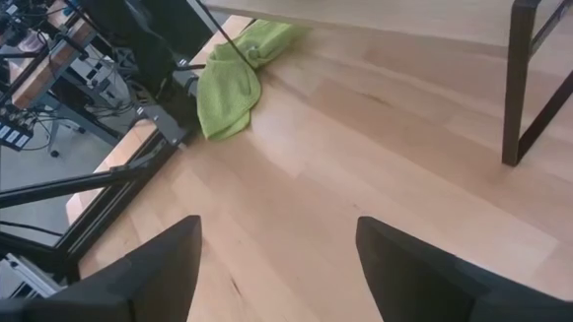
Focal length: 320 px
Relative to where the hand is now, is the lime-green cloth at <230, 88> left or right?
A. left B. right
A
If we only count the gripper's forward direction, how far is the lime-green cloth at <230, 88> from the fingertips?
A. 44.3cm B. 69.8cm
A
